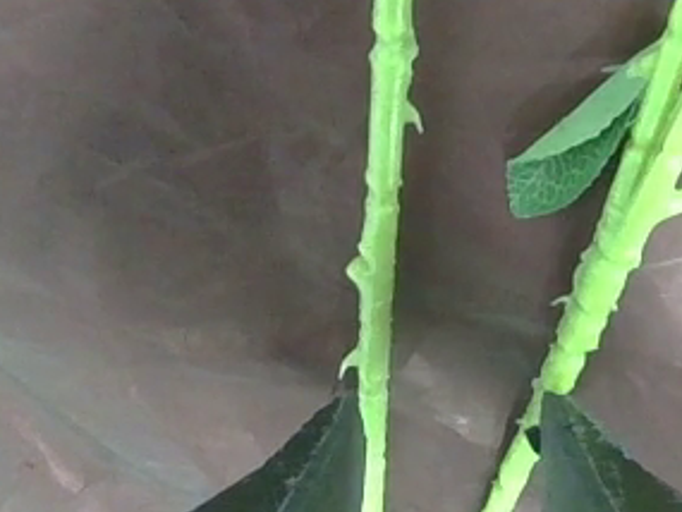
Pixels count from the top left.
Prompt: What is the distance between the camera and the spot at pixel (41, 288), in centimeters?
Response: About 20.0 cm.

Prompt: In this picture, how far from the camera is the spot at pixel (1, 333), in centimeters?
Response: About 20.8 cm.

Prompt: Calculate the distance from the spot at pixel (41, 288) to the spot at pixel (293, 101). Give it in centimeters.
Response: About 6.9 cm.

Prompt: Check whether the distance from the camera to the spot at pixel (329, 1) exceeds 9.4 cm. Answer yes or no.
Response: Yes.

